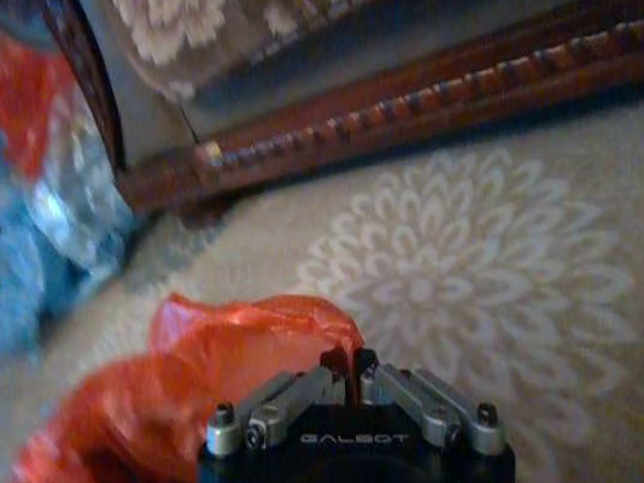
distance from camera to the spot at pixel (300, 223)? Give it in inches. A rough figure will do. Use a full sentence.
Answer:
The range from the camera to the spot at pixel (300, 223) is 29 in.
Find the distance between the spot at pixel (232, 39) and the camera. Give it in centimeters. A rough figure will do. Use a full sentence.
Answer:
Relative to the camera, the spot at pixel (232, 39) sits at a depth of 49 cm.
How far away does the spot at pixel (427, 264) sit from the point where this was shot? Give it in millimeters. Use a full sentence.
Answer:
The distance between the lens and the spot at pixel (427, 264) is 547 mm.
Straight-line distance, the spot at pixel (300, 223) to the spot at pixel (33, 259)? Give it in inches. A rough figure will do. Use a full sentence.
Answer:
A straight line from the spot at pixel (300, 223) to the spot at pixel (33, 259) would be 26 in long.
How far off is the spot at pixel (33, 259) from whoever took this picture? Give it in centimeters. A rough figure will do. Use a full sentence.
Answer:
The camera sees the spot at pixel (33, 259) at a depth of 90 cm.
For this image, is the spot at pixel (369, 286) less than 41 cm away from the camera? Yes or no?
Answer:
No.
